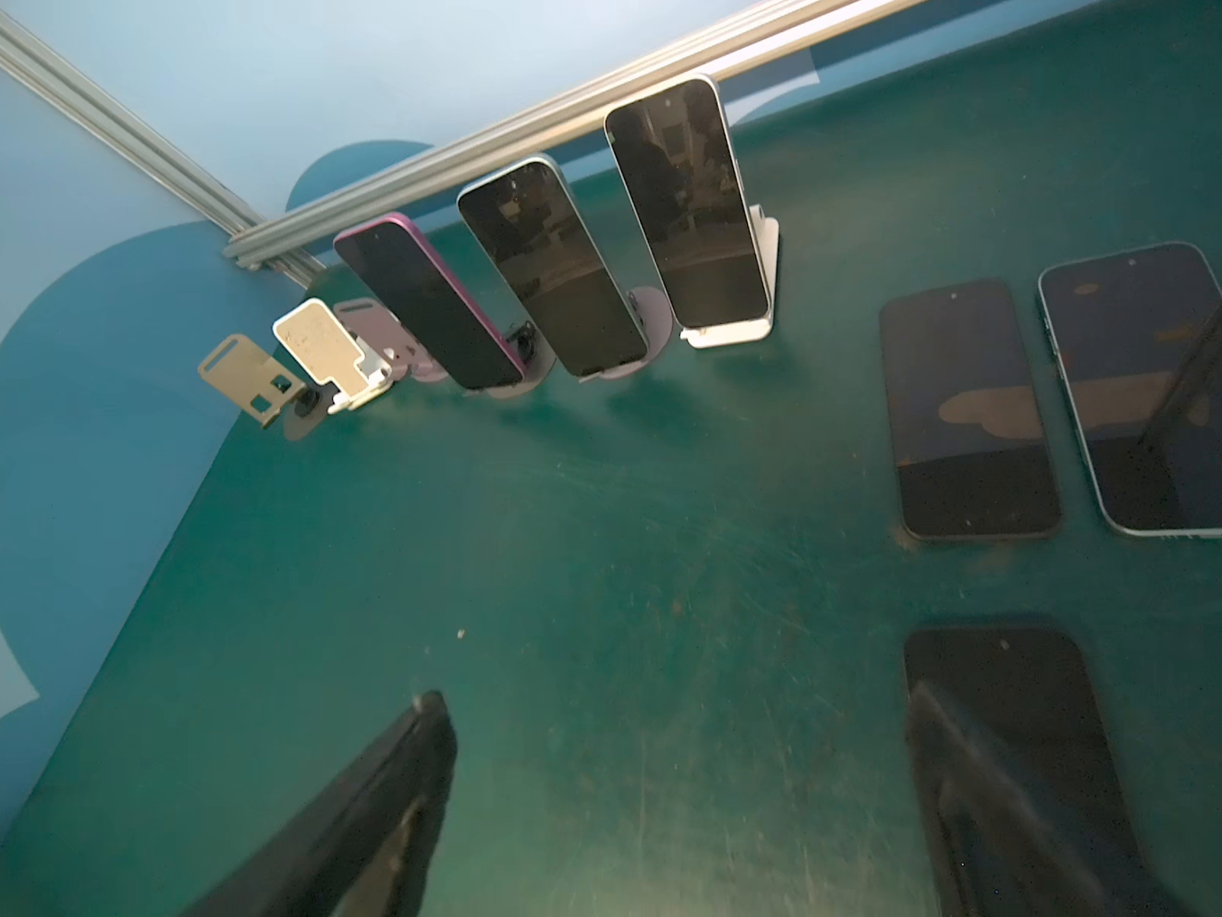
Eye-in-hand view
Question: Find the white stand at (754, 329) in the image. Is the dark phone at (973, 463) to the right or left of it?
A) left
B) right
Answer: B) right

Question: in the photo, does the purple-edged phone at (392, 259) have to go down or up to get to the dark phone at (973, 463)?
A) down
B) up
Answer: A) down

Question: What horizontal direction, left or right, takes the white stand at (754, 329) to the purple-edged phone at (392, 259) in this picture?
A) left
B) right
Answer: A) left

